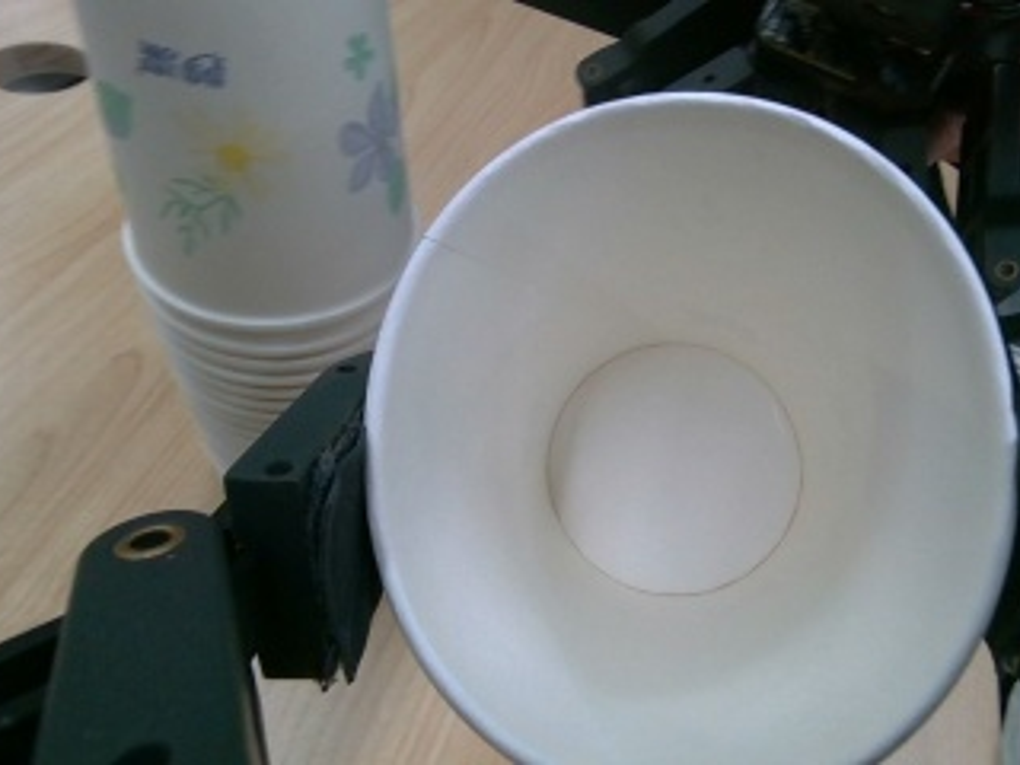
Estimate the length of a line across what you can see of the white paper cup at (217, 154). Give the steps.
Real size ≈ 5.8 cm
Edge pixels: (117, 168), (395, 132)
Size in pixels = √((395 − 117)² + (168 − 132)²) = 280 px
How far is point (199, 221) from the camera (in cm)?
14.6
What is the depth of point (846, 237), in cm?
8.6
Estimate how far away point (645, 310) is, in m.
0.111
